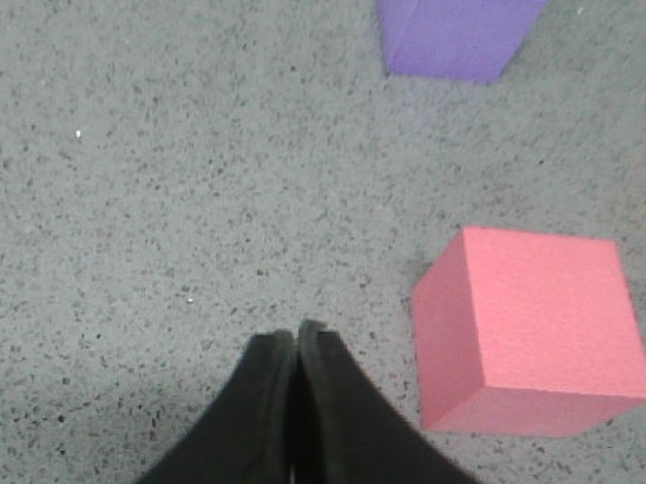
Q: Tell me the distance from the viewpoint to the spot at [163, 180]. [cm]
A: 29.7 cm
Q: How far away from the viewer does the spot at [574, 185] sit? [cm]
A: 34.4 cm
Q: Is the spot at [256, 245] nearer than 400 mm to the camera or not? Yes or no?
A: yes
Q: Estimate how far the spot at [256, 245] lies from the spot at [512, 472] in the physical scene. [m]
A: 0.135 m
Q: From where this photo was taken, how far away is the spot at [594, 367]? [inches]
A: 9.0 in
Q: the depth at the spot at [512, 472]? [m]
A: 0.268 m
